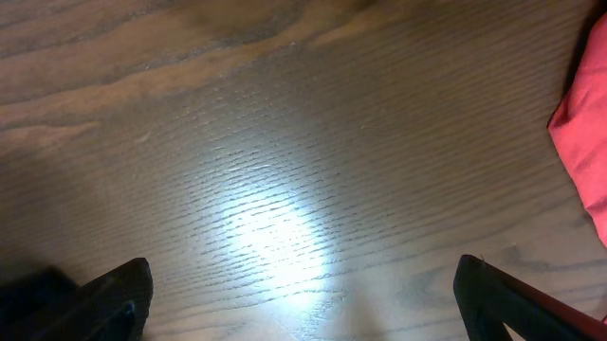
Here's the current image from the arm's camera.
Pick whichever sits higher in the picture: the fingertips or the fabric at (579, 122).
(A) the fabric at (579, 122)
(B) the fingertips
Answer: A
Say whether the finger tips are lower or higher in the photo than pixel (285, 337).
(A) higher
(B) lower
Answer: A
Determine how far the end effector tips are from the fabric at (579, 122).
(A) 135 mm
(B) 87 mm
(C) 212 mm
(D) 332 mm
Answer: C
